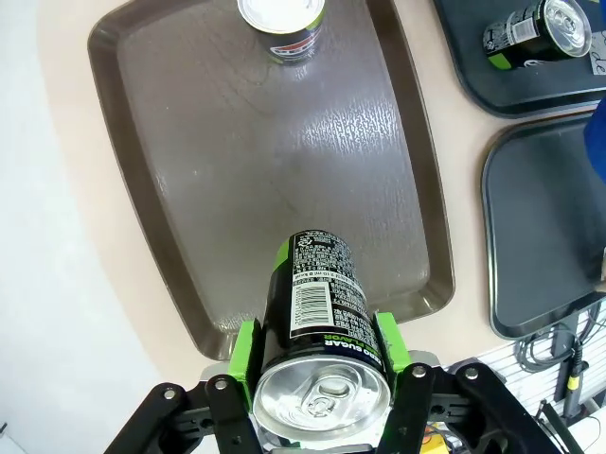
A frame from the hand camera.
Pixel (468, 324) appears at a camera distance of 37.1 centimetres.
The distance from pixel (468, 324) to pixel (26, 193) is 57.0 centimetres.
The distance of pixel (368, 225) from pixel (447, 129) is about 12.3 centimetres.
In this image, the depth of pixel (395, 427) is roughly 7.6 centimetres.
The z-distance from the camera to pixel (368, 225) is 33.3 centimetres.
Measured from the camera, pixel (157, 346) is 39.3 centimetres away.
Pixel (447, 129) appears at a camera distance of 30.2 centimetres.
